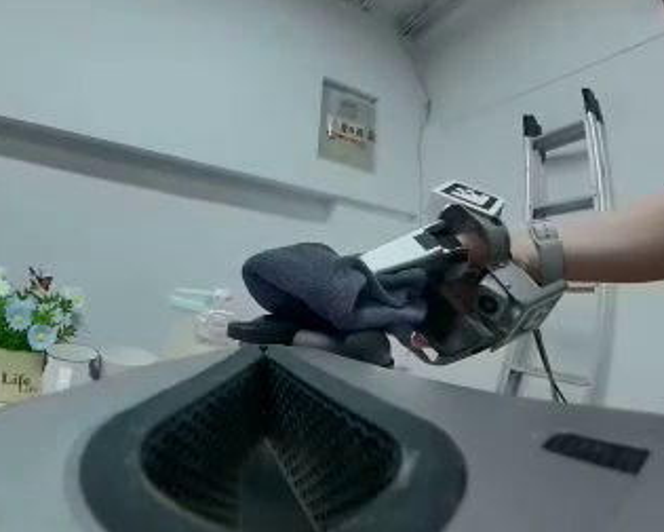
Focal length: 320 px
**Question:** depth of the spot at pixel <525, 83>
Measure in mm. A rough figure will do. Just the number.
**Answer:** 1706

**Question:** Quick one: depth of the spot at pixel <28, 155>? Measure in mm. A rough figure will do. Just the number.
**Answer:** 1024

**Question:** Which would the camera see as farther away: the spot at pixel <247, 446> or the spot at pixel <386, 144>?
**Answer:** spot at pixel <386, 144>

**Question:** I want to know how far the spot at pixel <447, 212> is from the camera. Measure in mm. A rough figure will do. Just the number.
**Answer:** 308

**Question:** Tell me if the spot at pixel <93, 55> is beyond 2000 mm from the camera. (Y/N)
**Answer:** N

**Question:** How far away does the spot at pixel <443, 81> sit from the point where this was shot? Measure in mm. A rough figure will do. Just the number.
**Answer:** 2236

